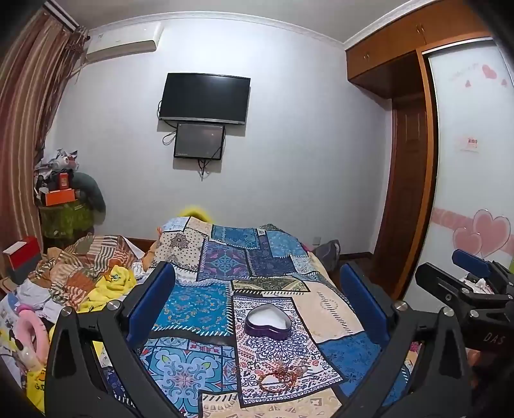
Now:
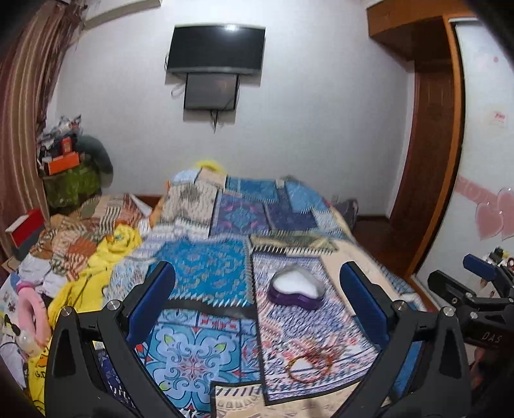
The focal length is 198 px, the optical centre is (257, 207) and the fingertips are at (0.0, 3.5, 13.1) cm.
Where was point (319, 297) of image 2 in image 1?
[287, 330]
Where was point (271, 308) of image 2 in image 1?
[247, 338]
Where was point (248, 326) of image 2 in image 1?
[228, 351]
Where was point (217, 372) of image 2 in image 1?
[204, 383]
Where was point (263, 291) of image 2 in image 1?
[241, 325]
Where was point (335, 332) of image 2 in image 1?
[300, 356]
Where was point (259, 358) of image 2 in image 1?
[237, 374]
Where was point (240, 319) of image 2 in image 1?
[221, 345]
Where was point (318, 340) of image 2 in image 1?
[285, 362]
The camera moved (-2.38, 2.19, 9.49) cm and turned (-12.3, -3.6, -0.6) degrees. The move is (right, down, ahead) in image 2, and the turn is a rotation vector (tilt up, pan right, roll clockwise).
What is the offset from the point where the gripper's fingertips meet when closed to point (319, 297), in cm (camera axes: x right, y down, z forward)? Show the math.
In image 1: (287, 330)
Lens distortion: too large to triangulate
Depth by eye ≈ 29.7 cm
Right of the camera ≈ 10.4 cm
Down from the camera ≈ 15.3 cm
Offset = (right, down, depth) - fingertips = (10.4, 15.3, 29.7) - (0.0, 3.5, 13.1) = (10.4, 11.8, 16.6) cm
Between the fingers? no
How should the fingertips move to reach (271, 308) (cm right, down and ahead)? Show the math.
In image 1: (247, 338)
Lens distortion: too large to triangulate
Depth by eye ≈ 30.5 cm
Right of the camera ≈ 2.4 cm
Down from the camera ≈ 17.2 cm
Offset = (right, down, depth) - fingertips = (2.4, 17.2, 30.5) - (0.0, 3.5, 13.1) = (2.4, 13.7, 17.4) cm
Between the fingers? no
